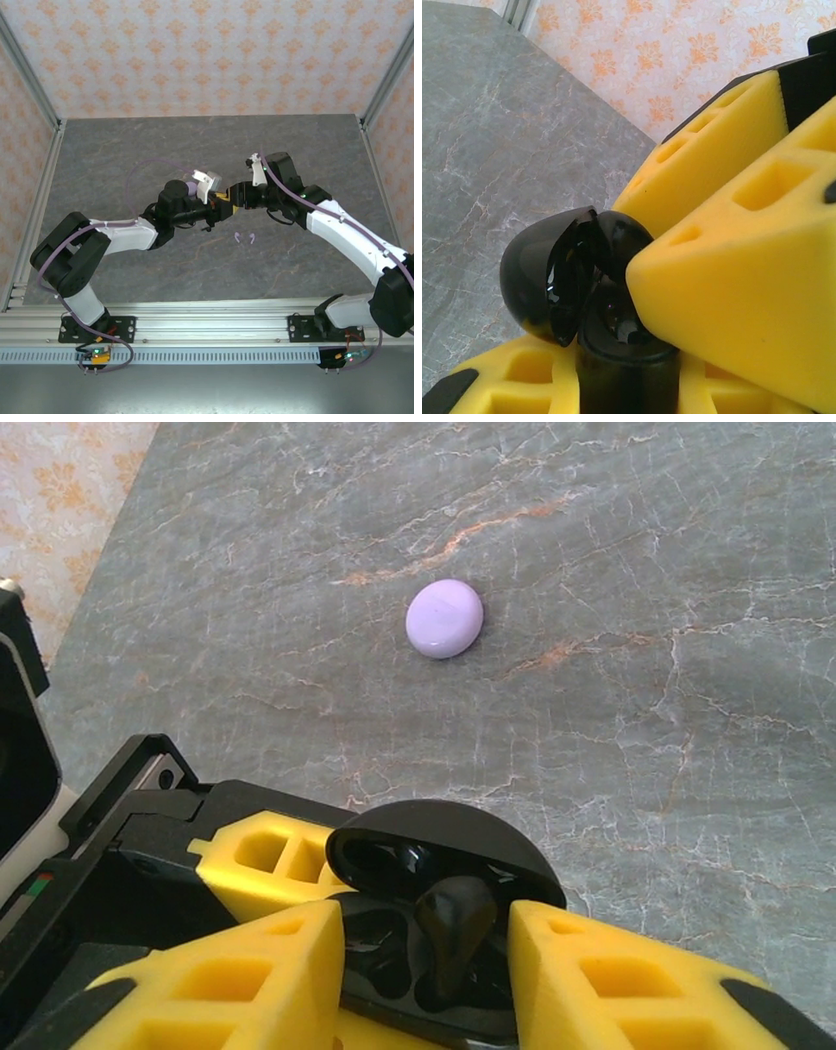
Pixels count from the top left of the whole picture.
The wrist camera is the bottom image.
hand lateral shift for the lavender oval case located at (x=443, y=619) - 0.012 m to the right
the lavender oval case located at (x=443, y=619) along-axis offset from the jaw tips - 0.235 m
